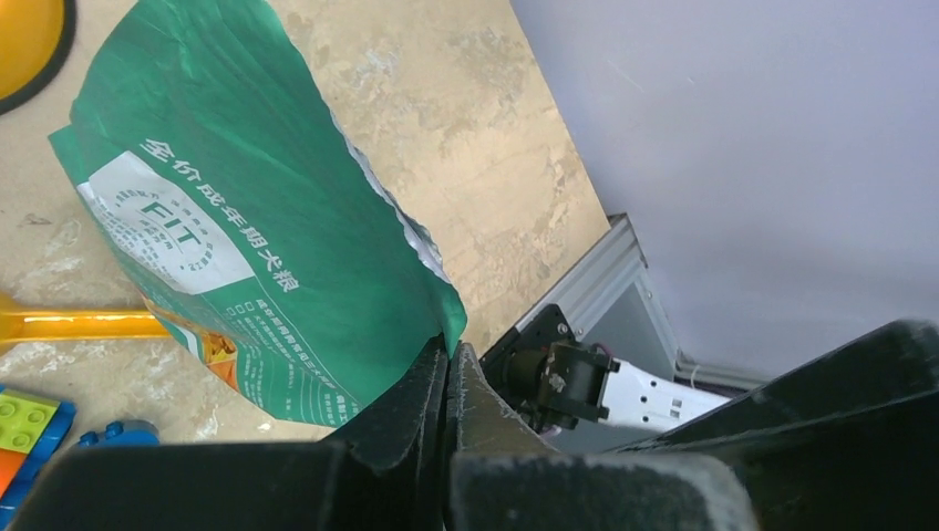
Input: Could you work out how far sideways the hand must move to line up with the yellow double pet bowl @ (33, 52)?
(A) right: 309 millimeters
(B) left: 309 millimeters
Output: B
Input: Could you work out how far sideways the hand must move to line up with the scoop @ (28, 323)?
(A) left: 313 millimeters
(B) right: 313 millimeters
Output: A
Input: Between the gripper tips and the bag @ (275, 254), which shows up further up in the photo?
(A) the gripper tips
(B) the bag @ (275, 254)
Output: B
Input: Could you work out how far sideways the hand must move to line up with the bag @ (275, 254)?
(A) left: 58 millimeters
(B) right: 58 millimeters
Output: A
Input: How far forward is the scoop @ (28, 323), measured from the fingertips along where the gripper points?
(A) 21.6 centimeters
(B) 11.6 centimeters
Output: B
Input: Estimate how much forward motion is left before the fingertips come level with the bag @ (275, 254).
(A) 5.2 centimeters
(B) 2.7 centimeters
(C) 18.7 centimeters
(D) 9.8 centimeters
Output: B
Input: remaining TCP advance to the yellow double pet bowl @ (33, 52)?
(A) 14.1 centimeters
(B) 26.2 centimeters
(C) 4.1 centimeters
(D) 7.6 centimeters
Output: B
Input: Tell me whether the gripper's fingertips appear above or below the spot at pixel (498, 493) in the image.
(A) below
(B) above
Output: B
